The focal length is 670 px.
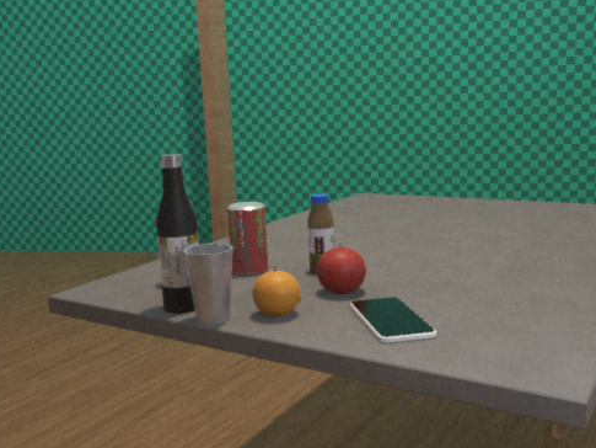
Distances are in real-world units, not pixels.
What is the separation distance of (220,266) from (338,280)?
0.197m

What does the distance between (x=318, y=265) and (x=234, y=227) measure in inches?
7.75

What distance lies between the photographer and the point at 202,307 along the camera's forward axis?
92.2 cm

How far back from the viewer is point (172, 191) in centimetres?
96.1

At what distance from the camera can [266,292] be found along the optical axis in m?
0.924

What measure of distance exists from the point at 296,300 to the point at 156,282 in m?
0.324

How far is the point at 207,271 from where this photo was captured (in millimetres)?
904

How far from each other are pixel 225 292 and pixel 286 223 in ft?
2.317

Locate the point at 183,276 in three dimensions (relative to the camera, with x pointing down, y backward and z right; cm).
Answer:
(7.7, -97.3, -16.7)

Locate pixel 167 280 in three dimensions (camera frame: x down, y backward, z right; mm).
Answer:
(82, -977, -191)

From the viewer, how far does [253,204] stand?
3.826 feet

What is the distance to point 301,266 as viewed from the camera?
1.218 meters

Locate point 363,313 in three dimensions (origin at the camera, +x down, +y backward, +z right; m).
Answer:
(0.123, -0.926, 0.090)

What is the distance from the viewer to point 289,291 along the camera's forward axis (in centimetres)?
92.8

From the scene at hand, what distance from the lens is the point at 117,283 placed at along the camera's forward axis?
1.157 metres

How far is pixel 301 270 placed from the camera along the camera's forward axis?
1193 mm

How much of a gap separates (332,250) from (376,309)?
0.137 meters

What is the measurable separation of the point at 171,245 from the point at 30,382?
165.0cm
